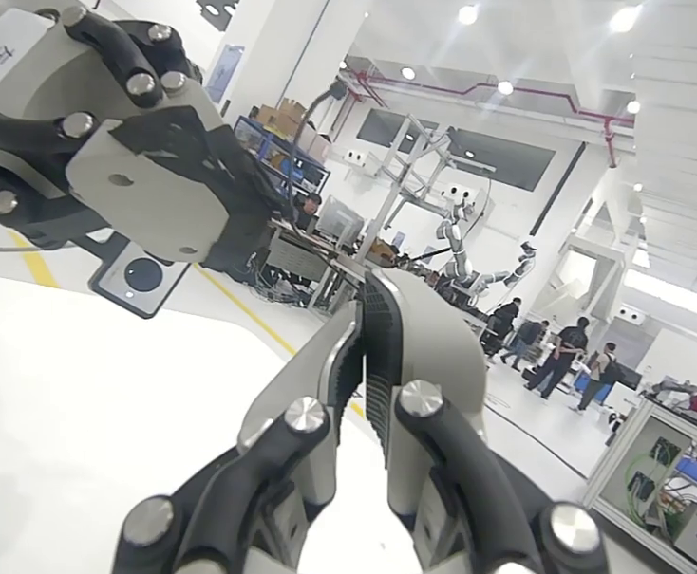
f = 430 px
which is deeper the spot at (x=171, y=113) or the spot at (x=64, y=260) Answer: spot at (x=64, y=260)
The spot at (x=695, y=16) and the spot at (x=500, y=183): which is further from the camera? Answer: spot at (x=500, y=183)
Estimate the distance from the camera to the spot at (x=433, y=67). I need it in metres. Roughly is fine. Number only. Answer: 6.7
